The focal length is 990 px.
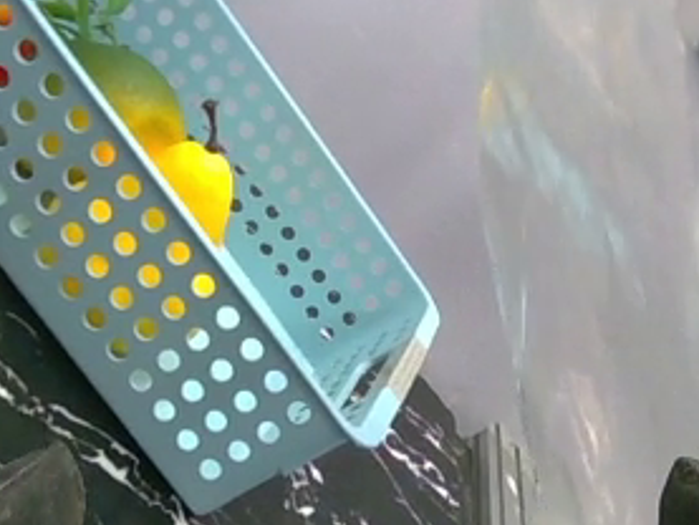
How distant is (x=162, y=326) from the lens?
37.5cm

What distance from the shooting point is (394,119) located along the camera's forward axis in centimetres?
71.1

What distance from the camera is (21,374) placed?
0.365 meters

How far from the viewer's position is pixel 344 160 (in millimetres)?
723

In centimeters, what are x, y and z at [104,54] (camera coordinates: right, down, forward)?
(-10.1, -8.5, 41.9)

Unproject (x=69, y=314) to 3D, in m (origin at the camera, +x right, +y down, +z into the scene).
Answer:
(-0.108, 0.020, 0.383)

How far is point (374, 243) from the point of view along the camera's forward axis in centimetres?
55.9

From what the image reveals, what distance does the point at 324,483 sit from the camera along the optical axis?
0.512m

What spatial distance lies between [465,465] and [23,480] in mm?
604

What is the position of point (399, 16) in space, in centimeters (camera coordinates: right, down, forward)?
(3.5, -16.5, 68.7)

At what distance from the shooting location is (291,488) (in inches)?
18.88

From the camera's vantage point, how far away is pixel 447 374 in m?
0.771

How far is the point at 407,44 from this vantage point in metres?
0.693
